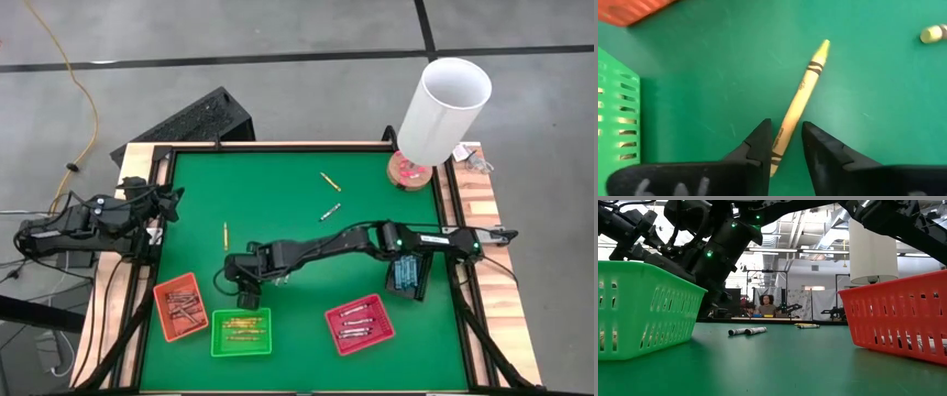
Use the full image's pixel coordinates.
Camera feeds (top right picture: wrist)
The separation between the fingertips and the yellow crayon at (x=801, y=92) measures 2.3 cm.
